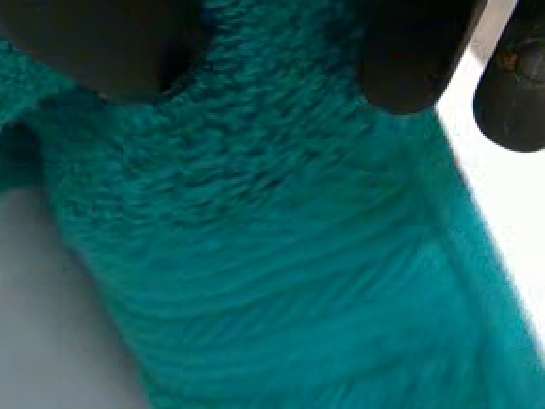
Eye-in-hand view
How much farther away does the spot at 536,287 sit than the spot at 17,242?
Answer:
about 0.223 metres
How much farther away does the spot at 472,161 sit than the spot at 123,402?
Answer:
about 0.276 metres
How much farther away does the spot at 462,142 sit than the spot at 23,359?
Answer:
about 0.300 metres
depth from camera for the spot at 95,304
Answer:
about 0.232 metres
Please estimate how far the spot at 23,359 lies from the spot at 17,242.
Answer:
about 0.036 metres
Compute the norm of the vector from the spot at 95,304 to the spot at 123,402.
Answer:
about 0.031 metres
